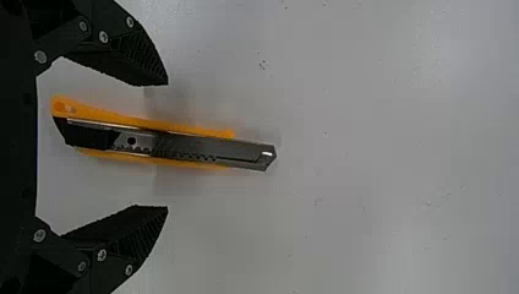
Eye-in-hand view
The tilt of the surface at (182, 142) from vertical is 89°.
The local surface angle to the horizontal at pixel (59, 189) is 0°.
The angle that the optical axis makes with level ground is 82°.
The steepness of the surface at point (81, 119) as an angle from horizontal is 34°.
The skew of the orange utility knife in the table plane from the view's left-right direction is 12°.
